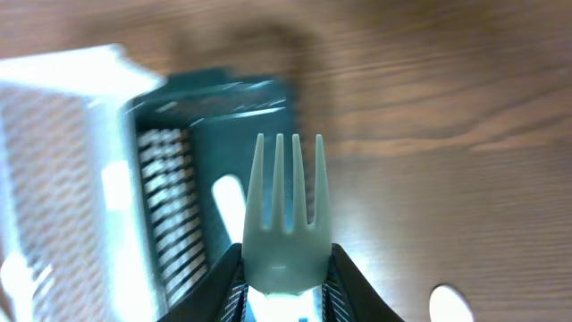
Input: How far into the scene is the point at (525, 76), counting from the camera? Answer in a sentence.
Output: It's about 0.244 m away.
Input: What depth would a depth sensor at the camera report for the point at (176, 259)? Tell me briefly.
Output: Around 0.250 m.
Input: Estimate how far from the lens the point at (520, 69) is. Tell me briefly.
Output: 0.243 m.
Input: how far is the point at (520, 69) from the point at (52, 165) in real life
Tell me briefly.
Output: Just about 0.429 m.
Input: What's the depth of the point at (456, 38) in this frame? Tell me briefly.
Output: About 0.249 m from the camera.
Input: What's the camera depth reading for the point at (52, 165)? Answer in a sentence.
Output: I'd estimate 0.273 m.
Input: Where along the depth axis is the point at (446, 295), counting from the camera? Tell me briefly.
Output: Close to 0.273 m.
